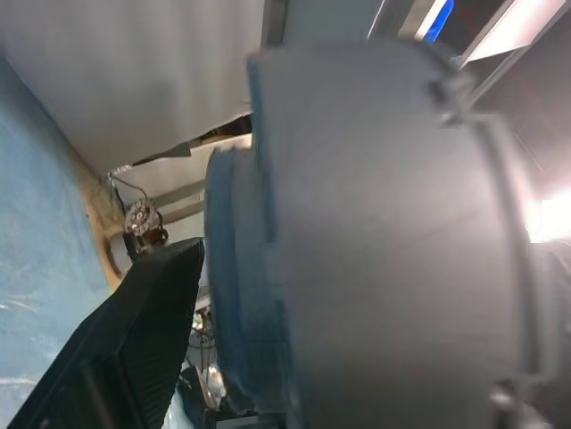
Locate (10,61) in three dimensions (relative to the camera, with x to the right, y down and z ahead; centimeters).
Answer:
(-43.5, -24.5, 54.5)

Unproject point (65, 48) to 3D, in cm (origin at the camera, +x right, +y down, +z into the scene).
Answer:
(-36.0, -27.3, 56.3)

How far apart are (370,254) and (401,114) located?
27mm

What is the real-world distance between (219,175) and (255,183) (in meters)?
0.010

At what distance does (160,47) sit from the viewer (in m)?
0.638

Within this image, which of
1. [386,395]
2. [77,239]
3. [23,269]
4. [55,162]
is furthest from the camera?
[55,162]

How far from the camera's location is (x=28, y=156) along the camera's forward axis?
17.46 inches

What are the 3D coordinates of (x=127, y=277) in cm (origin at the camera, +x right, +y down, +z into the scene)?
(-3.6, 1.4, 7.8)

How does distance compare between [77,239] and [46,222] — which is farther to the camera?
[77,239]

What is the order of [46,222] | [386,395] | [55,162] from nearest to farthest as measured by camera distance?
1. [386,395]
2. [46,222]
3. [55,162]

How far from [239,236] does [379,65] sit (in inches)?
1.70

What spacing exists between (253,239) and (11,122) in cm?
51.8

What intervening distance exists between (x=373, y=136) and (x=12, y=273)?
342 mm

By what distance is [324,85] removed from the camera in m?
0.067

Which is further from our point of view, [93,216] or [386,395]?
[93,216]

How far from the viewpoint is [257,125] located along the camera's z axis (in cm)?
6.5

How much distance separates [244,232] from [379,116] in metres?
0.034

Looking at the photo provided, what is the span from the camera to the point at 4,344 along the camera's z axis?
244mm

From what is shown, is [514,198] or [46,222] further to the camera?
[46,222]

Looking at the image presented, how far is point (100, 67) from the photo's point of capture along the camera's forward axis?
24.46 inches

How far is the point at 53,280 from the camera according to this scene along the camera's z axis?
361mm

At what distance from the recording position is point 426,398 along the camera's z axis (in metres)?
0.055

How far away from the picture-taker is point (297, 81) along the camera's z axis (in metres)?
0.068
